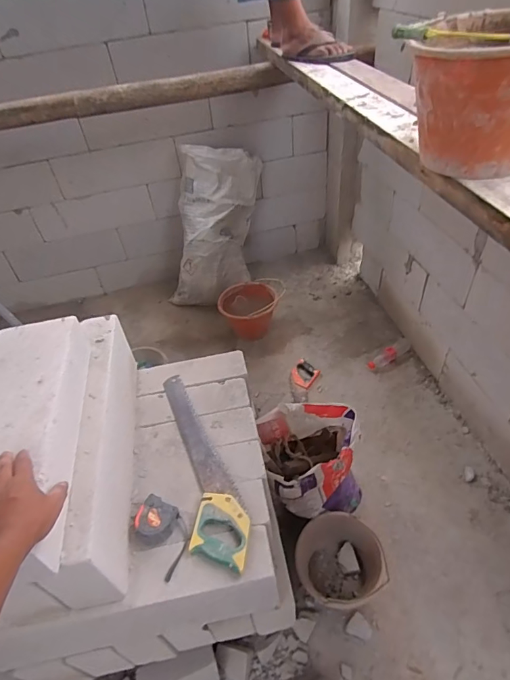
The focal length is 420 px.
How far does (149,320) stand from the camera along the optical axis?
234.8 centimetres

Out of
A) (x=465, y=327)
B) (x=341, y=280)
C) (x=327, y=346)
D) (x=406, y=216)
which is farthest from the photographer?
(x=341, y=280)

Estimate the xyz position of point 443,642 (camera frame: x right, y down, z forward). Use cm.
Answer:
(52.3, 84.0, 115.3)

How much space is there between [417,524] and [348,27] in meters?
1.92

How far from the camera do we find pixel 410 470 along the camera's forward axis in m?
1.49

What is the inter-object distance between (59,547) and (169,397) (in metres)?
0.50

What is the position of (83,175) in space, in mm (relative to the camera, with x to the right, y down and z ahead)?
(-836, -803, 2026)

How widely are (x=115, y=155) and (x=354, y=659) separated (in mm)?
2167

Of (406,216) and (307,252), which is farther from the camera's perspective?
(307,252)

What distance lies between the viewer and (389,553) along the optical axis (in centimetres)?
134.6

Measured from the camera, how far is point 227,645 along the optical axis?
3.790ft

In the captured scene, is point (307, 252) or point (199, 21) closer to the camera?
point (199, 21)

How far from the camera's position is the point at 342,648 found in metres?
1.15

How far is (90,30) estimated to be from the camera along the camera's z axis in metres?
1.63

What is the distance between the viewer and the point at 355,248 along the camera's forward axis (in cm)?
242.4

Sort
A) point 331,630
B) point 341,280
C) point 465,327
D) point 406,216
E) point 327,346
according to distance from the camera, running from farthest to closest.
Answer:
point 341,280 > point 327,346 > point 406,216 > point 465,327 > point 331,630

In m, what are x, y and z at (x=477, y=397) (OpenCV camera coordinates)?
(0.823, 0.212, 1.538)

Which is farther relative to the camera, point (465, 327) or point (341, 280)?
point (341, 280)

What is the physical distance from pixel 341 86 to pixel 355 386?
1.17 metres

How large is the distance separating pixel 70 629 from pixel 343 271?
2090mm

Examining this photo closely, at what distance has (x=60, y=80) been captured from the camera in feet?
5.80

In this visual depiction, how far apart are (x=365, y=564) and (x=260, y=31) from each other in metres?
2.06

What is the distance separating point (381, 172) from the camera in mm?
1849
